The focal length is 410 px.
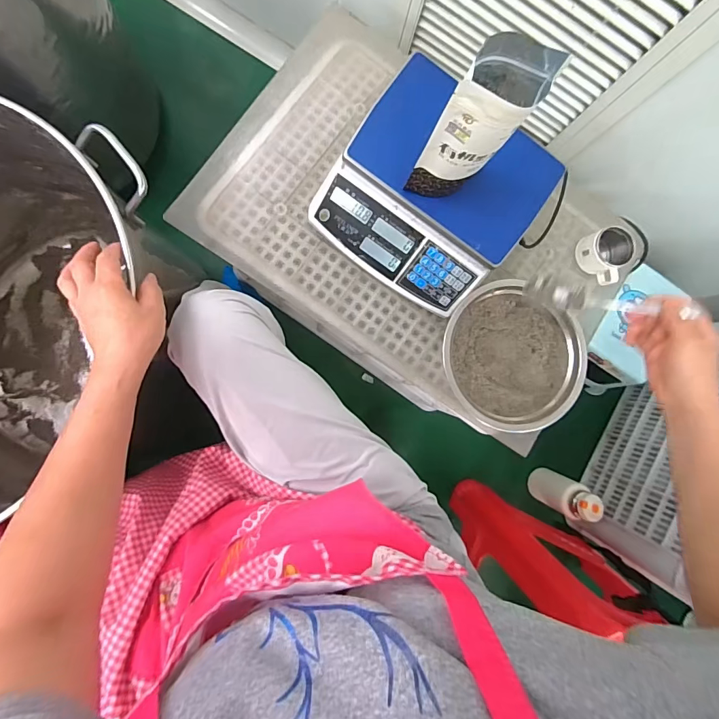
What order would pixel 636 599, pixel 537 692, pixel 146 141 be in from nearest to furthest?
pixel 537 692 → pixel 636 599 → pixel 146 141

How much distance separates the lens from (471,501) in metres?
0.97

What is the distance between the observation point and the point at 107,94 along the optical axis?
0.72 meters

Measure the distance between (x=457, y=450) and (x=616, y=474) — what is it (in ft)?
1.23

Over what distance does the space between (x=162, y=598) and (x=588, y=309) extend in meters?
0.74

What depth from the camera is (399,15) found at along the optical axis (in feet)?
2.36

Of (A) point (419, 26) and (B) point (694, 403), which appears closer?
(B) point (694, 403)

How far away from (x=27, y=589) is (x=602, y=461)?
1.13 m

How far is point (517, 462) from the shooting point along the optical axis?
1.07 metres

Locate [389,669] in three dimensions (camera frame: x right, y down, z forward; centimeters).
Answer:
(1.6, 15.4, 22.0)

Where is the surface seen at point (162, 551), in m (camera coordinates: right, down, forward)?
(-0.227, 0.219, 0.504)

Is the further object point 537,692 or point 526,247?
point 526,247

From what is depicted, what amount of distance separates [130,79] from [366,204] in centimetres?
63.8

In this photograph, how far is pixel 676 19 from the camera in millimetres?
508

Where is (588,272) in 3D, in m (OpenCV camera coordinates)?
(0.397, -0.153, 0.688)

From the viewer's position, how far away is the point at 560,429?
104.8 centimetres

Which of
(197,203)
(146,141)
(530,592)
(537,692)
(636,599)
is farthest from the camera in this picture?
(146,141)

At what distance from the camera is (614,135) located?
999 mm

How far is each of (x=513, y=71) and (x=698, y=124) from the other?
0.86 m

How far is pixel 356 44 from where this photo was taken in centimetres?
65.0

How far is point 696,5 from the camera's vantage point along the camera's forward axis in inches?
18.99

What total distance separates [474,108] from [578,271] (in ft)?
1.48

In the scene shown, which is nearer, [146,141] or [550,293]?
[550,293]
